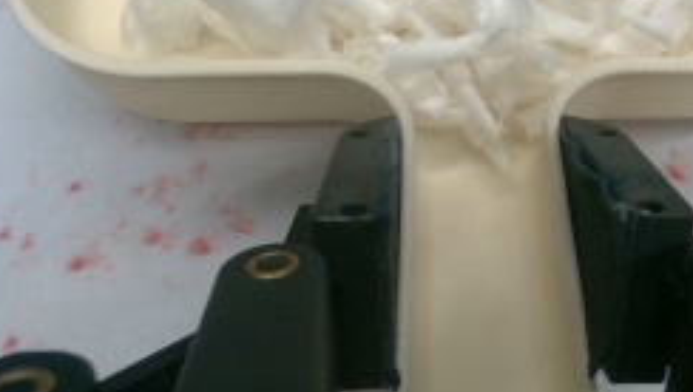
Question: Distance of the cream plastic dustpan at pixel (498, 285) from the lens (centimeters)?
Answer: approximately 11cm

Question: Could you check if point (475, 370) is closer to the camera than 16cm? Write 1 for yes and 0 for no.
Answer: 1

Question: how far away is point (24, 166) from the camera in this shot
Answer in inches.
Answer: approximately 6in

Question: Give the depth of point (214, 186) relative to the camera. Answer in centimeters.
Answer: approximately 14cm

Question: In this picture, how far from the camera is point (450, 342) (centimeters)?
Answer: approximately 11cm

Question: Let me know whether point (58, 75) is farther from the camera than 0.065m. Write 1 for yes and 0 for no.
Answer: 1

